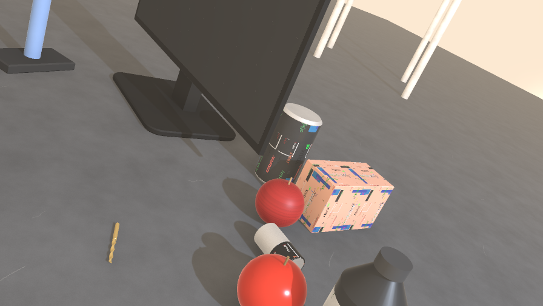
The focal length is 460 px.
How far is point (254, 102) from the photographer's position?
2.067ft

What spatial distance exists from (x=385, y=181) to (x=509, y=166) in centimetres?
96.6

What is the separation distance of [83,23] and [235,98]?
58.1 centimetres

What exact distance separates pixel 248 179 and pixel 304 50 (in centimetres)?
23.1

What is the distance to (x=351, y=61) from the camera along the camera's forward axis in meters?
2.063

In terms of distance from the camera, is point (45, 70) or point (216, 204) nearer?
point (216, 204)

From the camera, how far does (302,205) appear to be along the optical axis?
596 millimetres

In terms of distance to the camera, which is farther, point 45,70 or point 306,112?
point 45,70

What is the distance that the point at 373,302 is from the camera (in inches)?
14.88

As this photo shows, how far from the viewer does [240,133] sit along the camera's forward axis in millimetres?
653

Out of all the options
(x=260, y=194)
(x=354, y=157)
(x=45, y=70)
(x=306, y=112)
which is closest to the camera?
(x=260, y=194)

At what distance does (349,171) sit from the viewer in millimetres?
669

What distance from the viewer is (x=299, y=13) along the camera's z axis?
0.568 m

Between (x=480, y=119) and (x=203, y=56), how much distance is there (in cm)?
166.6

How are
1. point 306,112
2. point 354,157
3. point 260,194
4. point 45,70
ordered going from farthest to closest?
point 354,157 → point 45,70 → point 306,112 → point 260,194

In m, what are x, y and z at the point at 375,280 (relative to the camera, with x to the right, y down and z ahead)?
(0.087, 0.107, 0.384)

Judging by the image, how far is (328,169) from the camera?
25.41 inches

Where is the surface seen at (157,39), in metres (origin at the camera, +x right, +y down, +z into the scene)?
(-0.220, -0.218, 0.883)

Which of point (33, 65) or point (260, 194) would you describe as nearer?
point (260, 194)

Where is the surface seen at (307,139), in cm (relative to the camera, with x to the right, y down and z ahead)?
(5.3, -2.0, 67.5)

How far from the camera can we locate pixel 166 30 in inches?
33.59

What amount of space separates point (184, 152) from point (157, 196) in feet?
0.455

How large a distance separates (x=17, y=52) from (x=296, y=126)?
0.471 m
